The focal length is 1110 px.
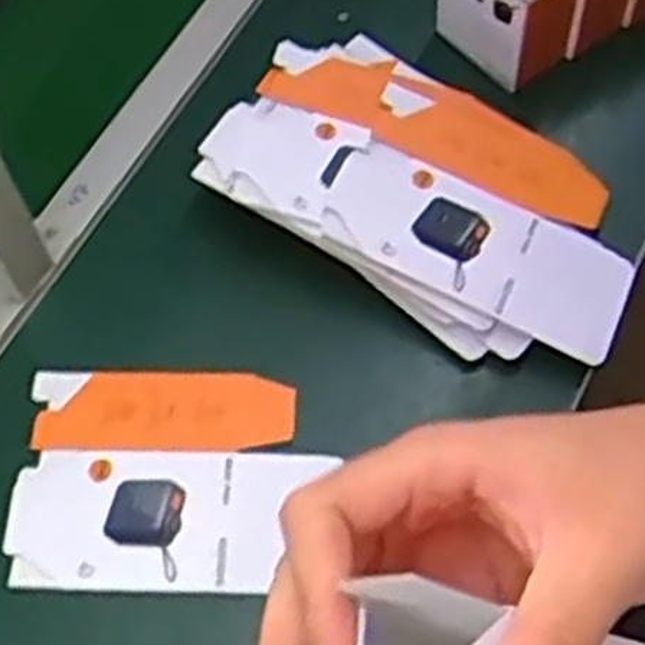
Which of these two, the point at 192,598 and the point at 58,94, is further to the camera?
the point at 58,94

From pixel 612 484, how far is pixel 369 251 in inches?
19.39

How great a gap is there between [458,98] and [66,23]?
1404 mm

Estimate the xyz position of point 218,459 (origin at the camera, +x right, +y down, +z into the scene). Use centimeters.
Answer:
(-7.3, 9.5, 78.2)

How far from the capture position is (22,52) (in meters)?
2.112

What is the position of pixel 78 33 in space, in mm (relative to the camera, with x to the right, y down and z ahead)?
(-464, -550, 2091)

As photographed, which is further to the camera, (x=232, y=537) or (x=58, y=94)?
(x=58, y=94)

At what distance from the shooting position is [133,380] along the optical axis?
2.652ft

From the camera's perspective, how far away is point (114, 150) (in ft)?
2.950

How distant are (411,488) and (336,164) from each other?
54.2 cm

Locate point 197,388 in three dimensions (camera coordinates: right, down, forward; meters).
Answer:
(-0.090, 0.047, 0.807)

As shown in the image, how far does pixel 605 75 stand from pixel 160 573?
0.566 m

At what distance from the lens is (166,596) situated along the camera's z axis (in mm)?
752

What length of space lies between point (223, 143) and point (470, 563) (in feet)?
1.806

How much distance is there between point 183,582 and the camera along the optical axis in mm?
746

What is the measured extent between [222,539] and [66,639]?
4.75 inches

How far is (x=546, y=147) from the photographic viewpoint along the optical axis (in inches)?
32.97

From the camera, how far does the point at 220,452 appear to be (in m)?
0.789

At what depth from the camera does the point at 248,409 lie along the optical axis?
0.796 m

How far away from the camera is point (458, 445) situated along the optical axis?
0.312 metres
